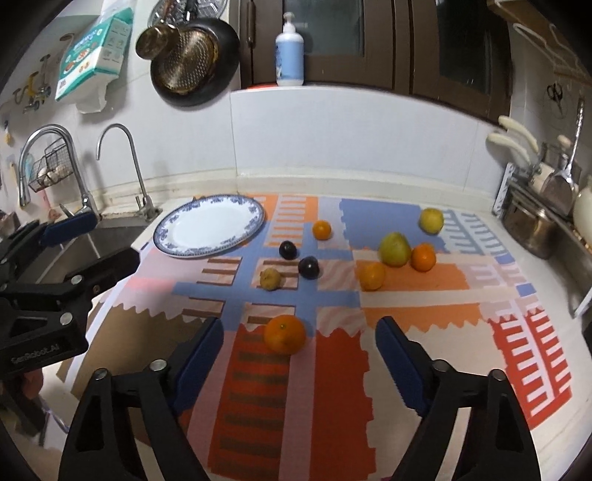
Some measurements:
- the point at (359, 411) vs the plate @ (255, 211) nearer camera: The point at (359, 411).
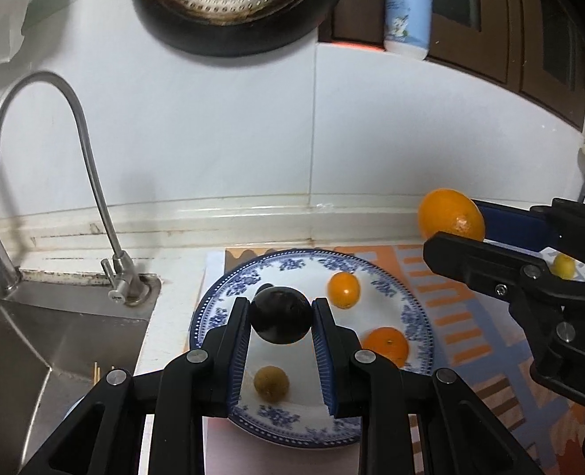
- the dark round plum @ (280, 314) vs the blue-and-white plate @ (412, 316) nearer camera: The dark round plum.
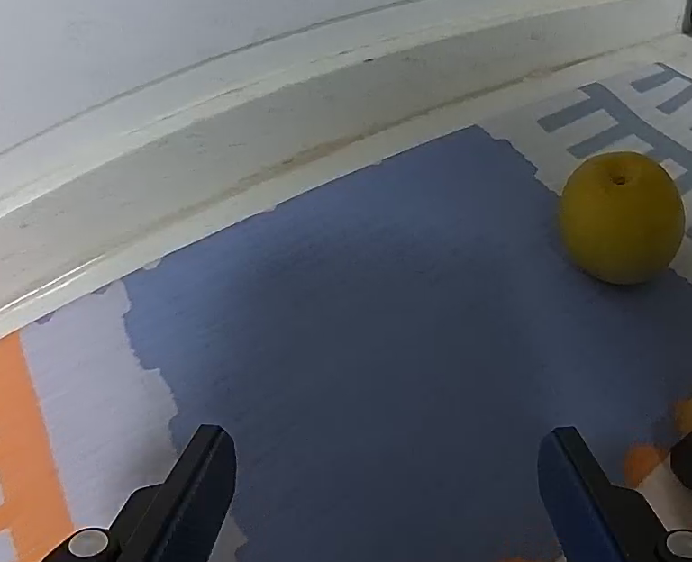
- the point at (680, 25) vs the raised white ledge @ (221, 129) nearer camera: The raised white ledge @ (221, 129).
